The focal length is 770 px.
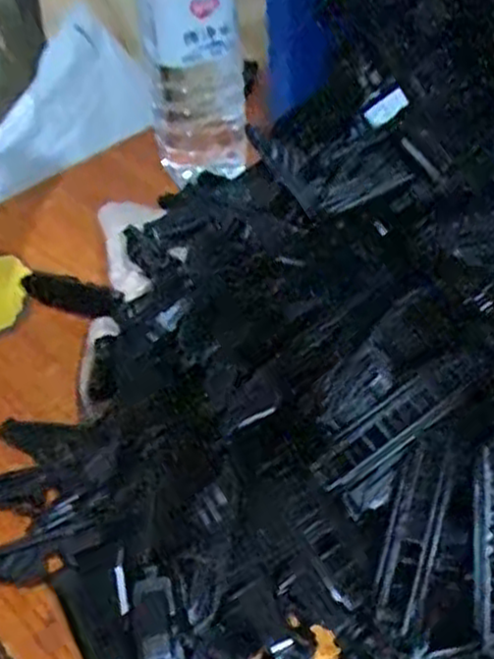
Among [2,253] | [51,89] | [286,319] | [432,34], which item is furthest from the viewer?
[51,89]

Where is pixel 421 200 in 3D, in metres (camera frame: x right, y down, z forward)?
(0.079, -0.058, 0.349)

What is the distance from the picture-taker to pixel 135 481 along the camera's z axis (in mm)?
368

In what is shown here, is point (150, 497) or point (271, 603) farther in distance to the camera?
point (150, 497)

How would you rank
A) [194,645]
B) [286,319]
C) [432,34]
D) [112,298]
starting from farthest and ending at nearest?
[112,298] → [432,34] → [286,319] → [194,645]

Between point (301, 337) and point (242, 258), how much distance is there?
61 millimetres

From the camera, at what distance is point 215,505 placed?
0.333 metres

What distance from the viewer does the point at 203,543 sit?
32.8cm

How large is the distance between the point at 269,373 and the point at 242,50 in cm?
29.1

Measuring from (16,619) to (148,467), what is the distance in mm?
88

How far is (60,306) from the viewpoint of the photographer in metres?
0.495

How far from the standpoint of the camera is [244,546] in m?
0.320

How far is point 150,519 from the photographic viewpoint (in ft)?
1.152

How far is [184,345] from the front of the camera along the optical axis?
38.5cm

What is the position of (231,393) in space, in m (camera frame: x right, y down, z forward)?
(-0.007, 0.029, 0.355)

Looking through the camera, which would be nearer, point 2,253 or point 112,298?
point 112,298

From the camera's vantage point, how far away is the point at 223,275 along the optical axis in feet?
1.279

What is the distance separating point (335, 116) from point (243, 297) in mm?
111

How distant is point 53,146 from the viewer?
0.813 m

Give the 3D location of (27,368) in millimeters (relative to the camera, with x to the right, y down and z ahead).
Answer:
(-126, 23, 450)

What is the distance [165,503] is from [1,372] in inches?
5.95

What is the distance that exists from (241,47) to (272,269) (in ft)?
0.777

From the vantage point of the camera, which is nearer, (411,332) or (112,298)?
(411,332)
